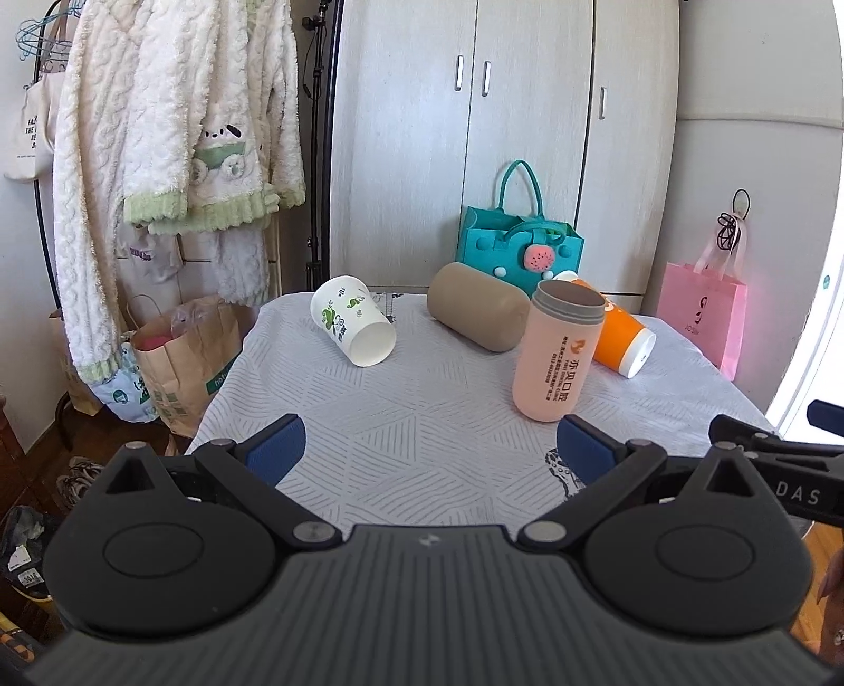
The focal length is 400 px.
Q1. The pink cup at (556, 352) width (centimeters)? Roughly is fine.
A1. 6 centimetres

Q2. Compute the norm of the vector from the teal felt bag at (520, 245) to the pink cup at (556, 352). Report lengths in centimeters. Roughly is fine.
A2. 63 centimetres

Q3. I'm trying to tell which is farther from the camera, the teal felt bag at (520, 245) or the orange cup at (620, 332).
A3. the teal felt bag

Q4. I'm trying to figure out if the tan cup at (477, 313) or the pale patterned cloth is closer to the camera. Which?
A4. the pale patterned cloth

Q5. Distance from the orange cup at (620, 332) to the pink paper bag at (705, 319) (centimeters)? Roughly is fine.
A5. 70 centimetres

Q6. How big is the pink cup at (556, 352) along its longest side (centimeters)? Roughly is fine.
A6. 12 centimetres

